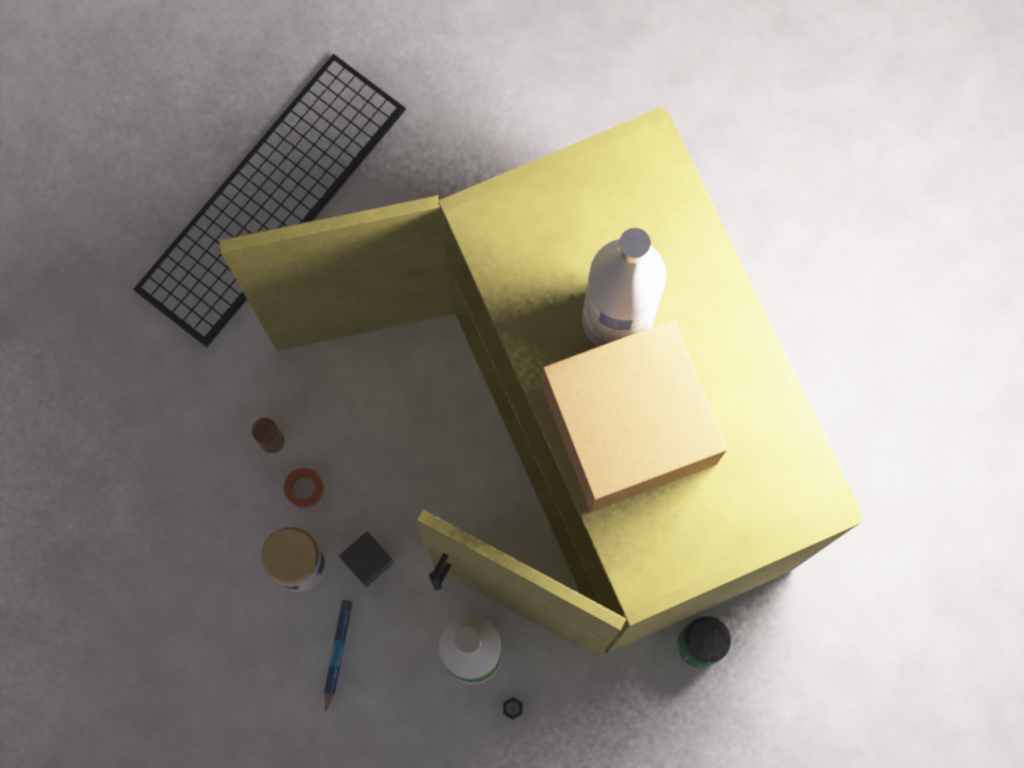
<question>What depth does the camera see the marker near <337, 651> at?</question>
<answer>Approximately 2.45 m.</answer>
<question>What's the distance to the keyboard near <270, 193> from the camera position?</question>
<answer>The camera is 2.57 m from the keyboard near <270, 193>.</answer>
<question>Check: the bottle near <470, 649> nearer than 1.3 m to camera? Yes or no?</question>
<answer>no</answer>
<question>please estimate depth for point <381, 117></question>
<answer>It's 2.59 m away.</answer>
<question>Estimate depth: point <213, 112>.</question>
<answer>The camera is 2.61 m from point <213, 112>.</answer>
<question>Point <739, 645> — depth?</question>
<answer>Around 2.46 m.</answer>
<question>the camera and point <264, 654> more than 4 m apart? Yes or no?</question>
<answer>no</answer>
